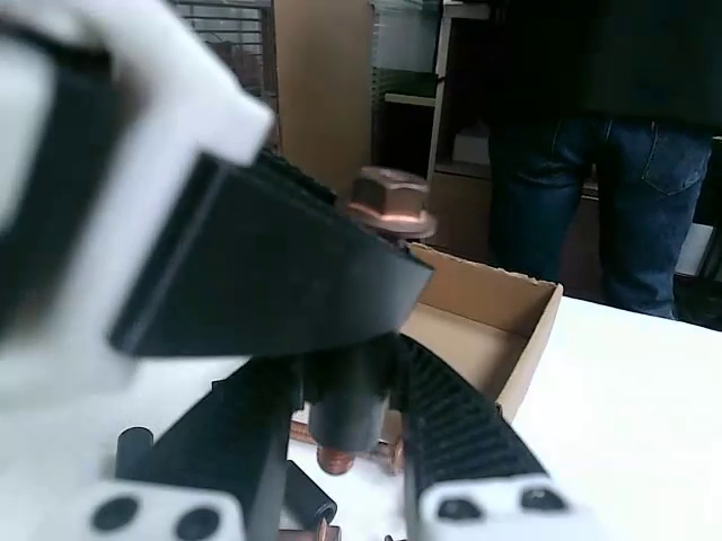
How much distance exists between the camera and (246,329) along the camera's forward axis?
0.076 meters

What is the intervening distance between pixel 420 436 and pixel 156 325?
5.1 centimetres

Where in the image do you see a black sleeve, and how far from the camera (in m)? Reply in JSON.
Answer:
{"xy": [348, 420], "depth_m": 0.130}

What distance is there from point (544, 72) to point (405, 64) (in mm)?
788

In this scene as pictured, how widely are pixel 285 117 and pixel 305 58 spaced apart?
0.126 metres

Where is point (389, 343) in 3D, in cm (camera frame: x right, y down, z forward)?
(0.4, 1.8, 12.5)

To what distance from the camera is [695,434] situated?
12.38 inches

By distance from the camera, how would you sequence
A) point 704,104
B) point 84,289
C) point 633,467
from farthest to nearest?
1. point 704,104
2. point 633,467
3. point 84,289

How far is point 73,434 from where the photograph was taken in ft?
0.950

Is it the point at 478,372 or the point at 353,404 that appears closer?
the point at 353,404

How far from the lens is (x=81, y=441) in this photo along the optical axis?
286 millimetres

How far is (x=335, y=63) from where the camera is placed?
3.734ft

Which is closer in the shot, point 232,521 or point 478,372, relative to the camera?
point 232,521

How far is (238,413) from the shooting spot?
99 mm

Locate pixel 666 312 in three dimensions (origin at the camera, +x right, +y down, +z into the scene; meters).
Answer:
(0.537, 0.077, 0.934)

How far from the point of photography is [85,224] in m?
0.060

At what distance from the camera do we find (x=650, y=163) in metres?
0.758

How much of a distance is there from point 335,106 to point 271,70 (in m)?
0.230
